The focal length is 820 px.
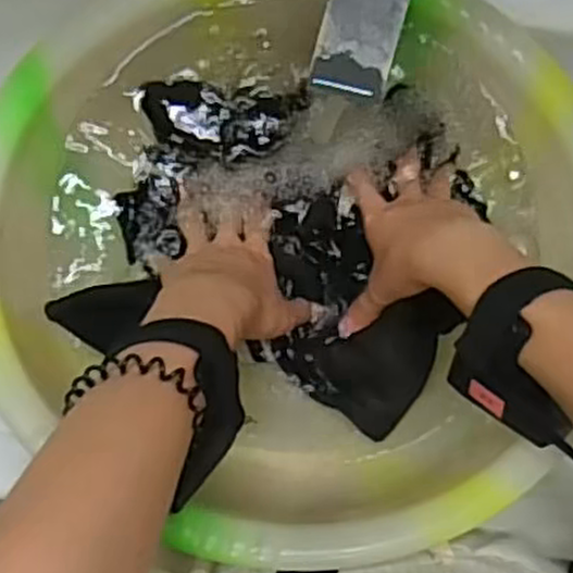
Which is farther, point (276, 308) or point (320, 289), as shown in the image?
point (320, 289)

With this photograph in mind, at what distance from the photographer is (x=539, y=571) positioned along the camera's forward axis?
47.5 centimetres

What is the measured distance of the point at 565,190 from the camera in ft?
1.725

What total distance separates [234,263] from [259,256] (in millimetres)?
34

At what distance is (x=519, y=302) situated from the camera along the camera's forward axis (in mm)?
397

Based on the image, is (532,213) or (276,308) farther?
(532,213)

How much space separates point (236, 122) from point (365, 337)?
16.8 centimetres

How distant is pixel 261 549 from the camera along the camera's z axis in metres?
0.424

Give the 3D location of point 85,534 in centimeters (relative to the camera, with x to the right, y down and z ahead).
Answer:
(-6.6, 8.2, 27.0)

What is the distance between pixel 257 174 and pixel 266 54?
0.079 metres

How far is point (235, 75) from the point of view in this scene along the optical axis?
0.545 metres

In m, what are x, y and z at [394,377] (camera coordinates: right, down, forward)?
(0.073, 0.062, 0.553)

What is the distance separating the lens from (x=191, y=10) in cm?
53.4

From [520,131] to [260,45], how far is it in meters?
0.183

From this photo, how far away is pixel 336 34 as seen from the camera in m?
0.411

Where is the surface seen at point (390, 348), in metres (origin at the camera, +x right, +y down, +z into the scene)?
(0.071, 0.042, 0.553)

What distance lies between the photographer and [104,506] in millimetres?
281

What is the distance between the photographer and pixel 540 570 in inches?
18.76

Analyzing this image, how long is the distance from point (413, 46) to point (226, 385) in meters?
0.282

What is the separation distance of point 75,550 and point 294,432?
1.053 feet
